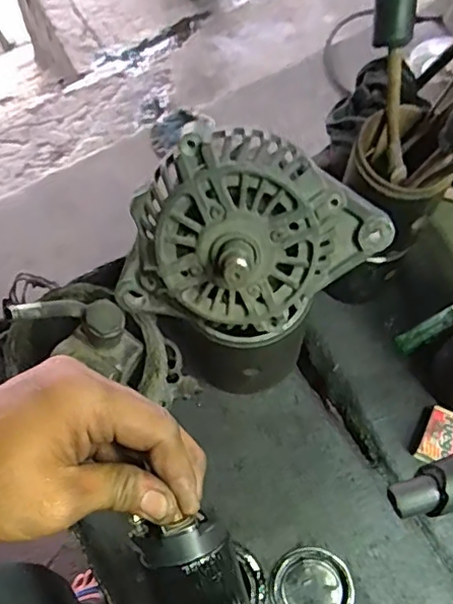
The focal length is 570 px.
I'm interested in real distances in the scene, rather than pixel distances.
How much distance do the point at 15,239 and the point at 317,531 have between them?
1.507 metres

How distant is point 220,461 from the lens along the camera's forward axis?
0.541 metres

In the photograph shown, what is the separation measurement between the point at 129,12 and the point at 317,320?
2.252m

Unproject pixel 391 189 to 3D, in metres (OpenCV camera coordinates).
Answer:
(0.125, -0.076, 0.469)

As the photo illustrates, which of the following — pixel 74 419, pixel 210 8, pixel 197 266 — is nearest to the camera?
pixel 74 419

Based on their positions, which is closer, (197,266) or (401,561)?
(197,266)

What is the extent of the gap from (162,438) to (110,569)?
307 mm

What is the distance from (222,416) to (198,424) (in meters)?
0.026

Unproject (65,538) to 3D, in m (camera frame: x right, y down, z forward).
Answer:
(-0.387, 0.567, 1.273)

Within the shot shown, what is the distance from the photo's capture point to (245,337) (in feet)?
1.502

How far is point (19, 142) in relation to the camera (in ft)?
7.382

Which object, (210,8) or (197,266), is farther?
(210,8)

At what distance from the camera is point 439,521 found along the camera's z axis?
50.5cm

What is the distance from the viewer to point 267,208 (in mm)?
401

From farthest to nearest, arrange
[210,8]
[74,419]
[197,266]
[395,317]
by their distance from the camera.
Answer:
[210,8]
[395,317]
[197,266]
[74,419]

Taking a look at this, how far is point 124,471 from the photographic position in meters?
0.267

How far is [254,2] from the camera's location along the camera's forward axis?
2.579 m

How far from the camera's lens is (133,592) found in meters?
0.481

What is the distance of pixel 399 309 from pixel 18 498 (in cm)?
47.2

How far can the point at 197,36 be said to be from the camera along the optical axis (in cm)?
246.3

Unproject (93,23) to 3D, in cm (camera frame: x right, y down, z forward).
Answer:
(-50.8, -100.2, 257.5)

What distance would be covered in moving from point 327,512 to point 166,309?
0.246 meters

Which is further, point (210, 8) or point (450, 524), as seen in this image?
point (210, 8)
